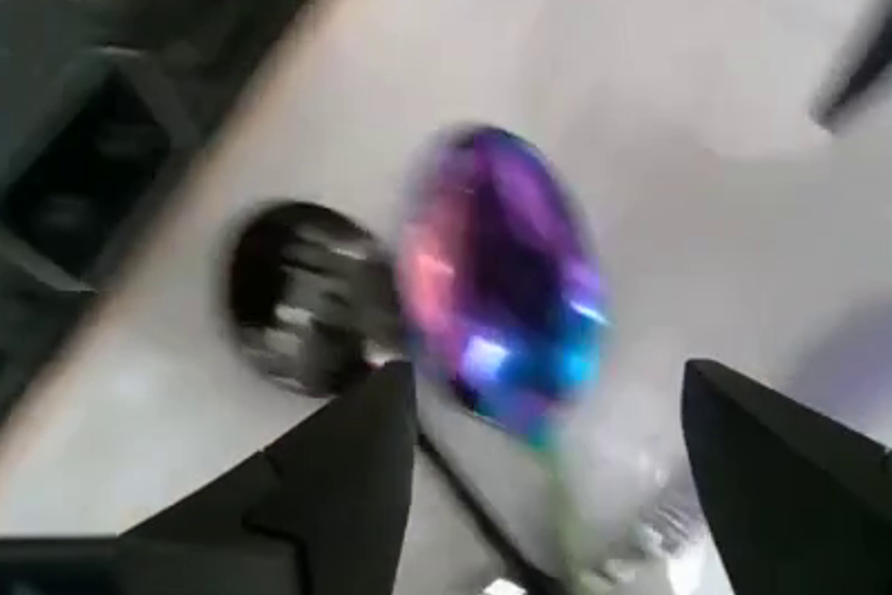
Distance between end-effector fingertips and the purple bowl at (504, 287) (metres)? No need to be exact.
0.02
